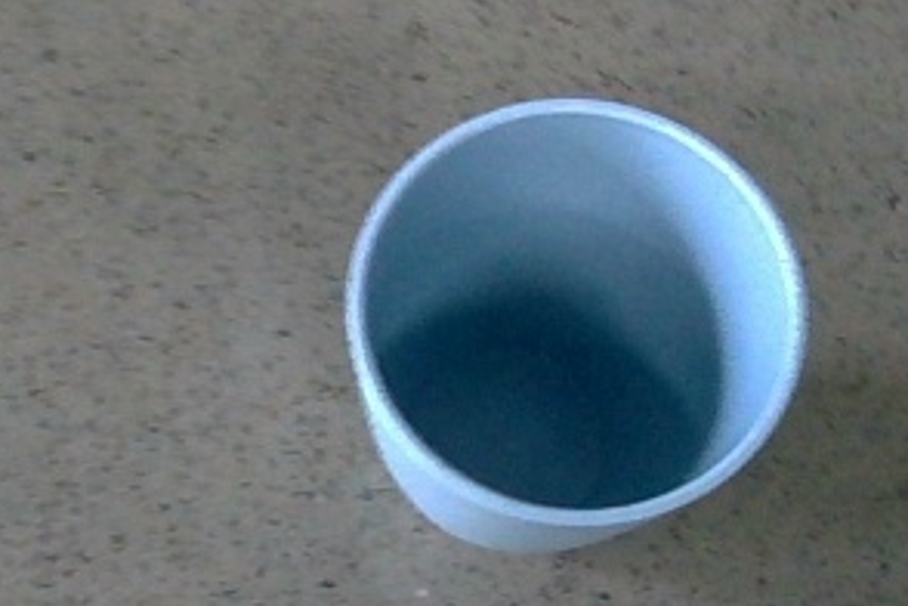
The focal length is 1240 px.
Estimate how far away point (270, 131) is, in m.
0.34
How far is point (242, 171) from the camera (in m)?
0.34
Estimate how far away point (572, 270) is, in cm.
27.4
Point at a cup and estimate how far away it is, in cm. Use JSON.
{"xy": [575, 289], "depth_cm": 28.1}
